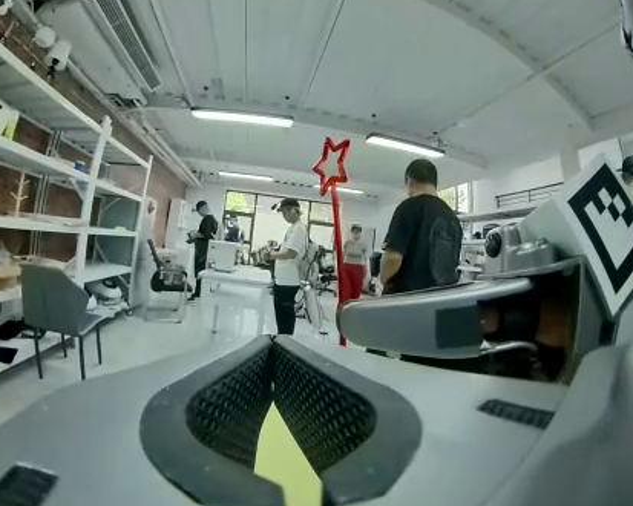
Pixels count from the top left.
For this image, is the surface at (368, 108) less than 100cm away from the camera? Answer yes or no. no
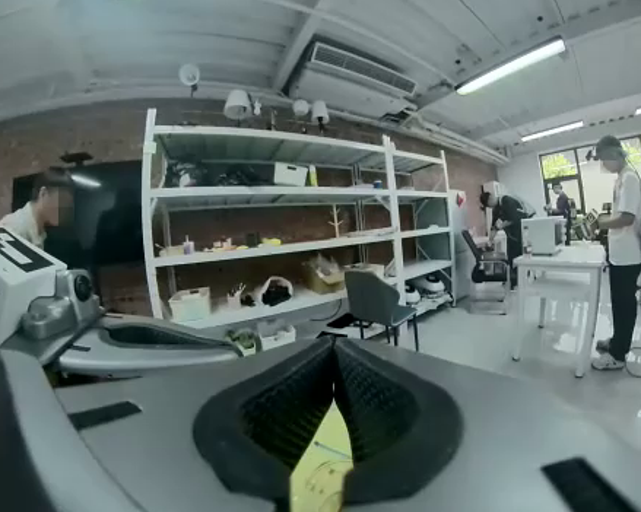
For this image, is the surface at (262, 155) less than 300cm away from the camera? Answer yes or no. yes
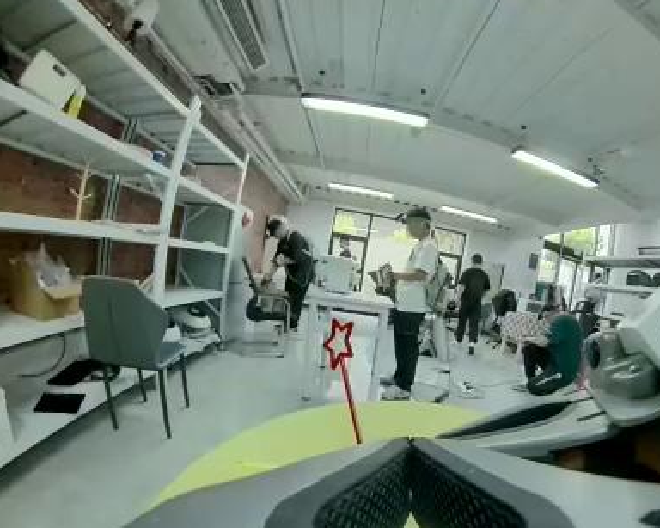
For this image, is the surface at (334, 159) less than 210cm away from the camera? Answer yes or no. no
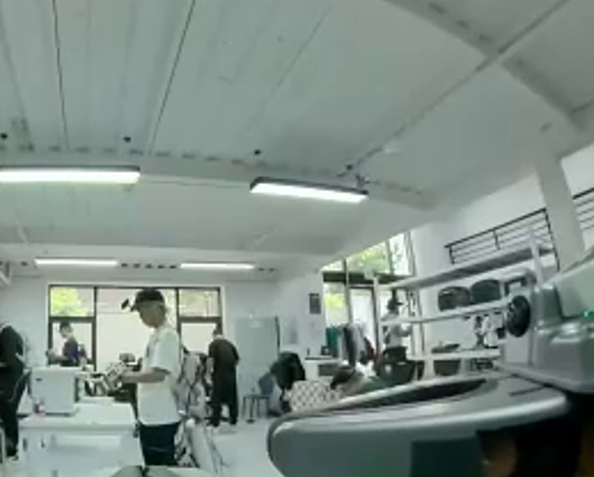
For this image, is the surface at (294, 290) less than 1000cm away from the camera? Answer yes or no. yes
